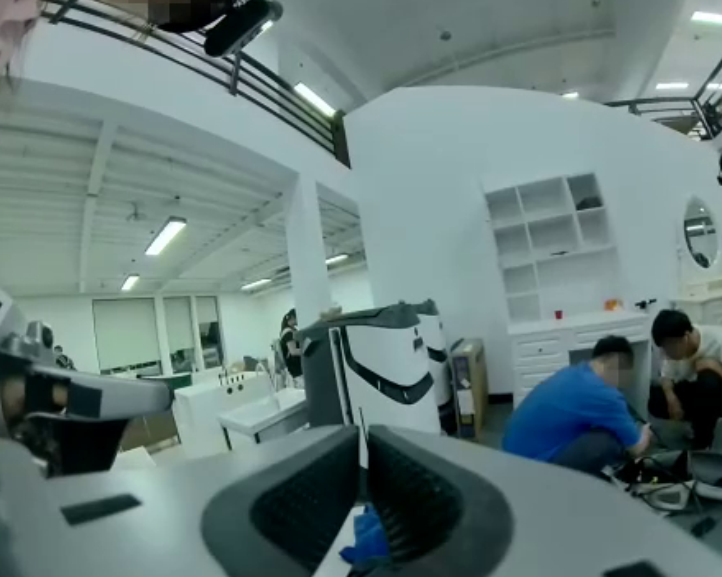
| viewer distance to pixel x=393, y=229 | 2.60 metres |
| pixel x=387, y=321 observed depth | 1.20 metres |
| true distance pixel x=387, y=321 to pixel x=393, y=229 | 1.62 metres |
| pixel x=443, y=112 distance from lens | 2.31 metres |
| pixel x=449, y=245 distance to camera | 2.28 metres |
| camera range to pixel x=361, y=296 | 5.25 metres |
